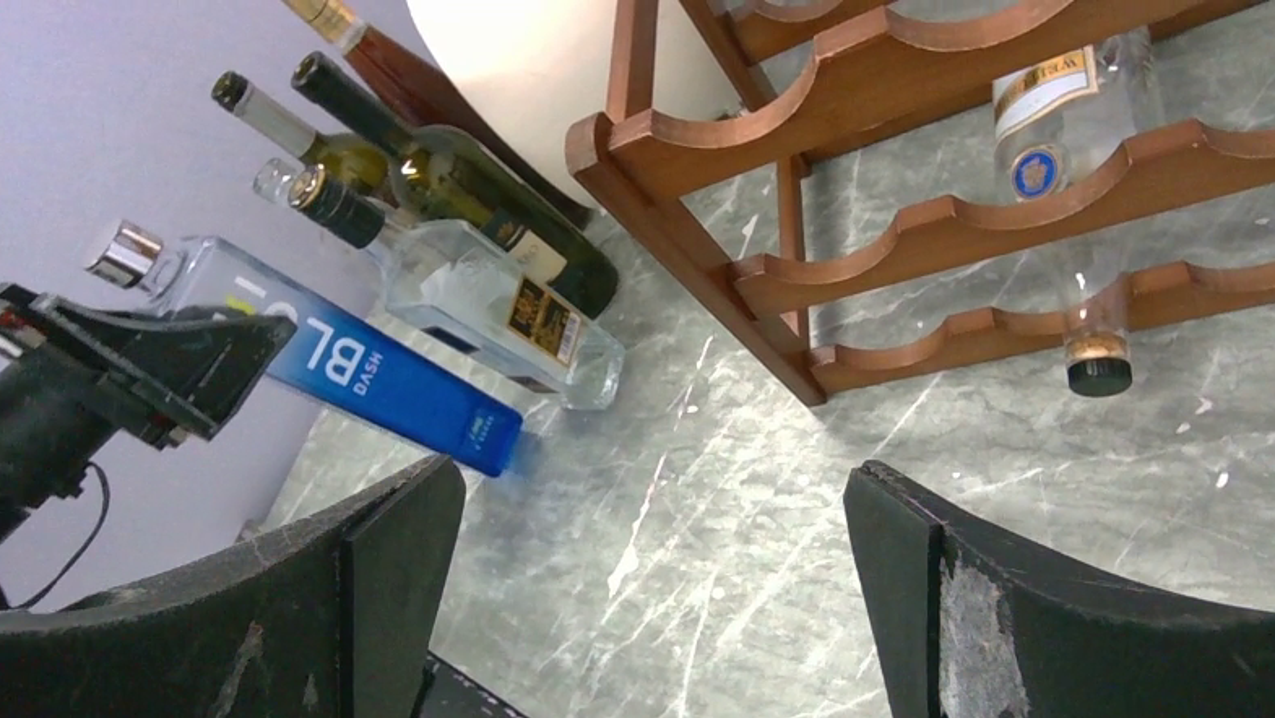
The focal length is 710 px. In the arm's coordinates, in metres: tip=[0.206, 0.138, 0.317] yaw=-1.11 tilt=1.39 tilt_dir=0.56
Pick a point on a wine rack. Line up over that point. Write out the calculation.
Wine rack: pixel (866, 80)
Going straight down, the gripper lands at: (955, 650)
Error right in the picture ~ 0.048 m, after correcting for the viewing angle (in raw pixels, the point is left of the landing spot)
Error up in the picture ~ 0.162 m
Picture right, in the arm's axes = (cos(yaw), sin(yaw)) = (cos(-1.11), sin(-1.11)) = (0.445, -0.896)
Picture up, in the arm's axes = (-sin(yaw), cos(yaw)) = (0.896, 0.445)
Move = error right * picture right + error up * picture up = 0.048 * (0.445, -0.896) + 0.162 * (0.896, 0.445) = (0.167, 0.029) m
Target = tip + move = (0.206, 0.138) + (0.167, 0.029) = (0.373, 0.167) m
Distance to move = sqrt(0.167**2 + 0.029**2) = 0.169 m
Lined up before the move (within 0.02 m)? 0.169 >= 0.02, so no
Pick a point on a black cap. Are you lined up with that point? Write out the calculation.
Black cap: pixel (353, 218)
Going straight down, the gripper lands at: (955, 650)
Error right in the picture ~ -0.255 m
Error up in the picture ~ 0.231 m
Picture right, in the arm's axes = (cos(yaw), sin(yaw)) = (cos(-1.11), sin(-1.11)) = (0.445, -0.896)
Picture up, in the arm's axes = (-sin(yaw), cos(yaw)) = (0.896, 0.445)
Move = error right * picture right + error up * picture up = -0.255 * (0.445, -0.896) + 0.231 * (0.896, 0.445) = (0.094, 0.331) m
Target = tip + move = (0.206, 0.138) + (0.094, 0.331) = (0.300, 0.469) m
Distance to move = sqrt(0.094**2 + 0.331**2) = 0.344 m
Lined up (within 0.02 m)? 0.344 >= 0.02, so no
